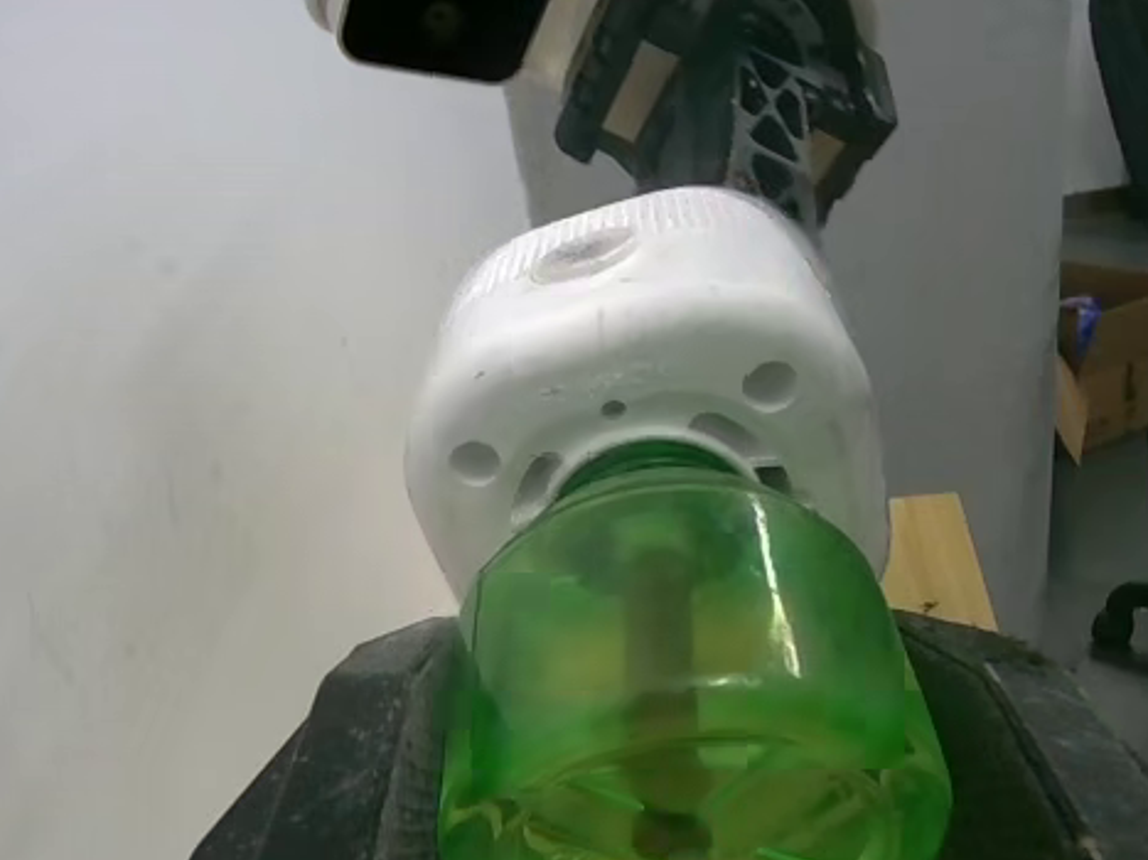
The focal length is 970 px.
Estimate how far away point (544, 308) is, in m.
0.100
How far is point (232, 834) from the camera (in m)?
0.064
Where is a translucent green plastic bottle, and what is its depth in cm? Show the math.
Location: (696, 770)
Edge pixels: (460, 683), (936, 737)
Size in the image = √((936 − 460)² + (737 − 683)²) = 479 px
Physical size ≈ 3.9 cm
Distance from the camera = focal length × physical size ÷ size in the image = 970 × 3.9 ÷ 479 = 7.9 cm
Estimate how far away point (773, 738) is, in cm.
7.1
